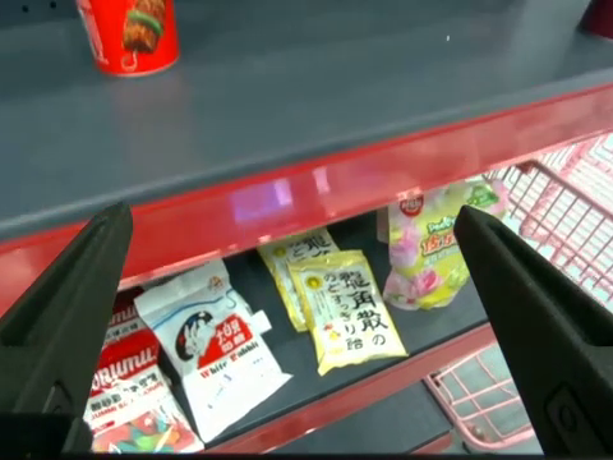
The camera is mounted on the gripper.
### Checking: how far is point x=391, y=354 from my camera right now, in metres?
~0.604 metres.

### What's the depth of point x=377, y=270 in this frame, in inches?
~27.4 inches.

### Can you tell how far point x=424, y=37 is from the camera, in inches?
~14.8 inches.

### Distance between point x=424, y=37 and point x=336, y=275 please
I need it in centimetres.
~38.2 centimetres.

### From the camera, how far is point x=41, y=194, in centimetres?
~21.1 centimetres.

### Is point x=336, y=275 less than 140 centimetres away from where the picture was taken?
Yes.

